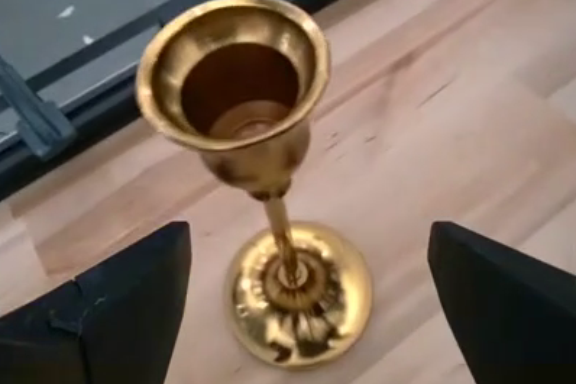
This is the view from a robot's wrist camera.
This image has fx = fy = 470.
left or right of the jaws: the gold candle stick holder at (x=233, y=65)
left
